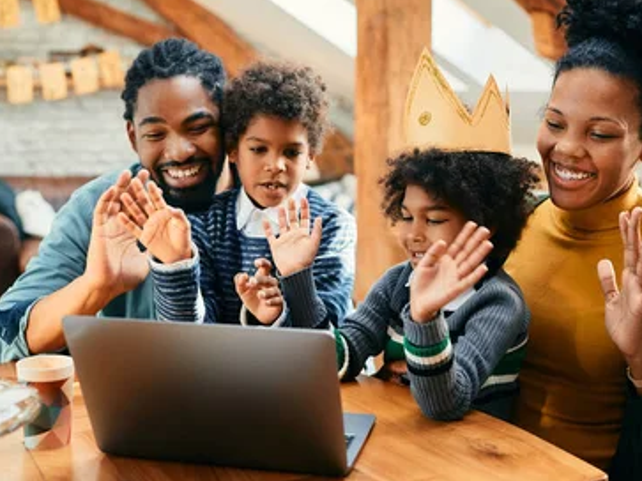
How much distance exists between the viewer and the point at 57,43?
21.8 feet

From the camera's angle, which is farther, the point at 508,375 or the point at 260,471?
the point at 508,375

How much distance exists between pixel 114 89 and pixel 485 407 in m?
5.74

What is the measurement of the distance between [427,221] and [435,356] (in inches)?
11.9

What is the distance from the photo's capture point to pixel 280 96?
1.74 meters

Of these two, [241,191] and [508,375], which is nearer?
[508,375]

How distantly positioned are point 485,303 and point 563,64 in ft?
1.36

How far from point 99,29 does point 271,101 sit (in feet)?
17.8

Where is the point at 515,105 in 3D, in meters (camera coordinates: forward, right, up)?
(5.30, 1.06, 0.74)

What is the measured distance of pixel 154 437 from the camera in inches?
48.0

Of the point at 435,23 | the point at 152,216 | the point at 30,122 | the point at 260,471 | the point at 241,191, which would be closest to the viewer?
the point at 260,471

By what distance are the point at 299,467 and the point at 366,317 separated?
1.54 feet

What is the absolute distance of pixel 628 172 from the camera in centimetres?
157

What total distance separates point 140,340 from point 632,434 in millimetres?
785

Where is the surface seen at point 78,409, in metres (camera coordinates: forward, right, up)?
(1.42, -0.36, -0.25)

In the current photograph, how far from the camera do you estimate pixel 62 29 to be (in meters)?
6.67

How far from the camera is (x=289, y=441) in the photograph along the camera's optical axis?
46.1 inches

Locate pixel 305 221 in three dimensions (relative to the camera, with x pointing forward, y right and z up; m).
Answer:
(1.59, -0.03, 0.03)

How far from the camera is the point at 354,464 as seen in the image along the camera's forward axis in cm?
122

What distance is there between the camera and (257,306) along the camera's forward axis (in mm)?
1534

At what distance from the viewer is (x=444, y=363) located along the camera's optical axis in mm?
1330

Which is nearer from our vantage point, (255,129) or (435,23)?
(255,129)

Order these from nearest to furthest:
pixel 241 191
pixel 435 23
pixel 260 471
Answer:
pixel 260 471
pixel 241 191
pixel 435 23
